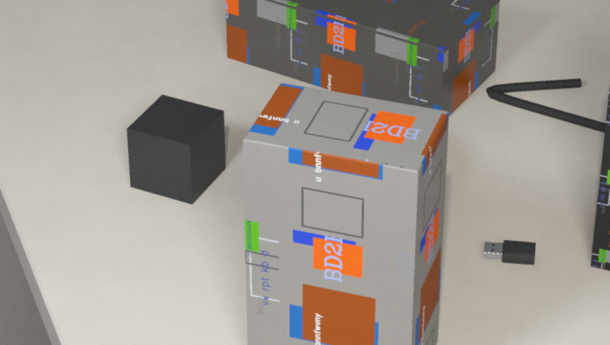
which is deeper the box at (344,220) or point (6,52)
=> Point (6,52).
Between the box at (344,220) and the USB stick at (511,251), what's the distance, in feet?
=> 0.7 feet.
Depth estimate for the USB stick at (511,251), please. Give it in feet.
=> 3.9 feet.
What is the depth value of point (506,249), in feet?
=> 4.0 feet.
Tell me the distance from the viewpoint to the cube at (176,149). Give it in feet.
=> 4.1 feet.
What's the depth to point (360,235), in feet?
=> 3.4 feet.
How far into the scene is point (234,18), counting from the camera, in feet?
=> 4.6 feet.
